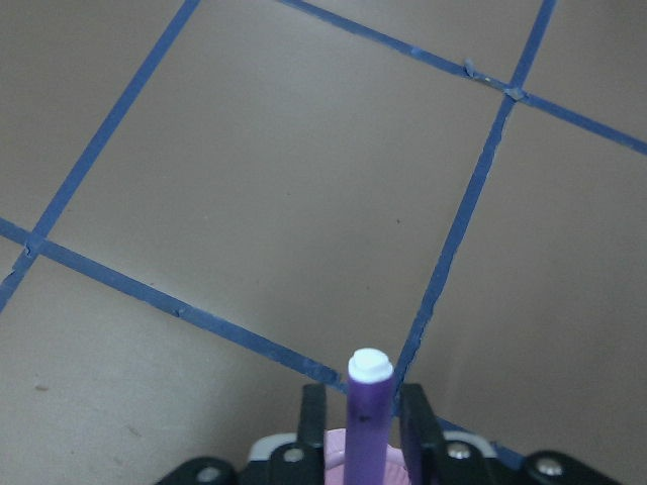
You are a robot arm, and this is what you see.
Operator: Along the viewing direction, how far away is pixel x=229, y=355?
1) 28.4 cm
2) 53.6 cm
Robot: 1)
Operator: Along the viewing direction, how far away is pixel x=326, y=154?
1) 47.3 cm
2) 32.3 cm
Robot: 2)
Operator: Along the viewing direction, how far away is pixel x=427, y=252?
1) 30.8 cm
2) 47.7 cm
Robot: 1)
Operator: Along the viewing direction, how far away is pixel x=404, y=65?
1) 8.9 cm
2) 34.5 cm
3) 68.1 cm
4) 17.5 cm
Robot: 2)
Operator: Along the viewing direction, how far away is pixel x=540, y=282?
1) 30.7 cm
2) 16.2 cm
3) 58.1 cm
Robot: 1)
